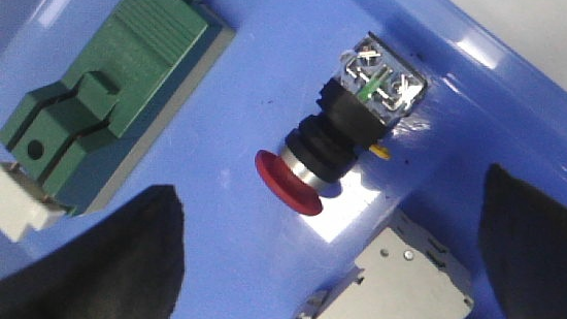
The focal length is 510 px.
**Question:** Would lifting the green block at 103,116 straight up in the picture leave it on the right side of the image?
**Answer:** no

**Question:** Would pulling the button at 334,137 toward the green block at 103,116 mean dragging it to the right in the image?
**Answer:** no

**Question:** With y measured upward from the image's bottom edge, which of the button at 334,137 or the white block at 388,312 comes first when sorting by y descending?
**Answer:** the button

**Question:** Would a gripper entering from the right border of the photo reach the white block at 388,312 sooner than one entering from the left border?
**Answer:** yes

